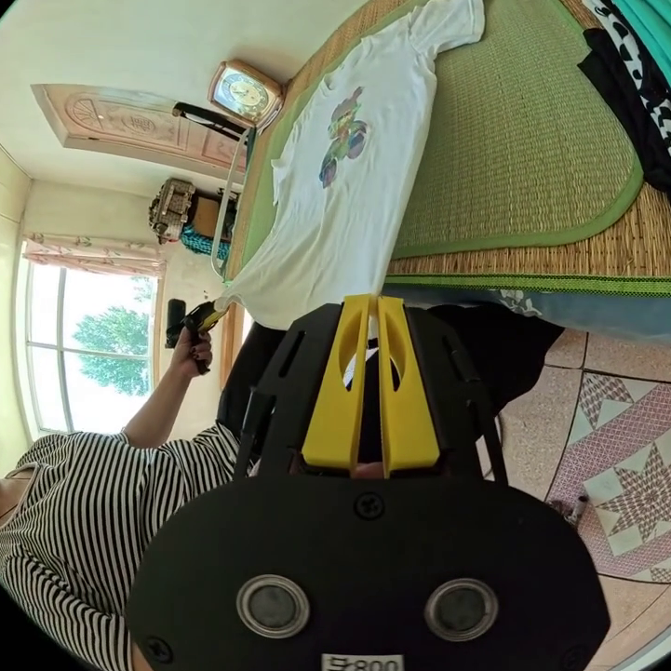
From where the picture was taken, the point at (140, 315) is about 289.7 cm away.
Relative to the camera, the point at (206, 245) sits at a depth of 270.3 cm.
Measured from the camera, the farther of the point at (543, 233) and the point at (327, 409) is the point at (543, 233).
